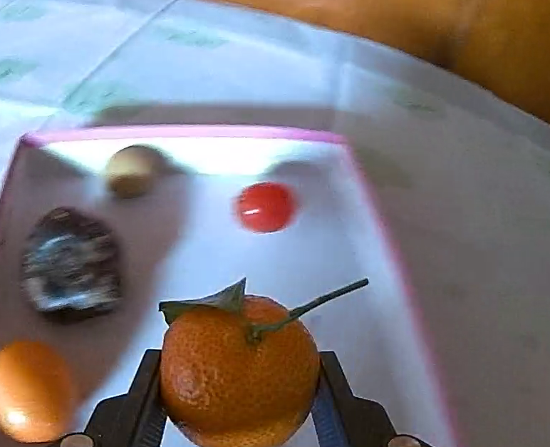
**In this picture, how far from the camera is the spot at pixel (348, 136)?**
12.3 inches

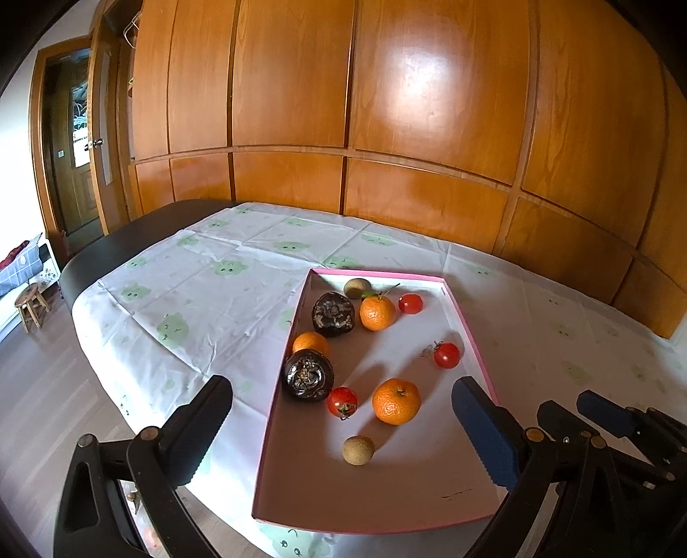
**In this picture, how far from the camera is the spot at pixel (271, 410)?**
7.2 inches

